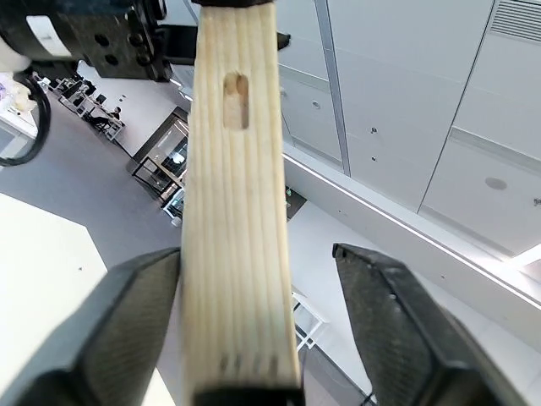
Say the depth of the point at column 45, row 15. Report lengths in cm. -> 12.4
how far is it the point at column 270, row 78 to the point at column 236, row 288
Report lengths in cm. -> 8.6
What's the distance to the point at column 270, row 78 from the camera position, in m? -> 0.108
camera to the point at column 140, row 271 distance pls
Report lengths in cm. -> 7.4
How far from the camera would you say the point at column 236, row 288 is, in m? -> 0.087
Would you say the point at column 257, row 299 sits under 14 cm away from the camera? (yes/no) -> yes
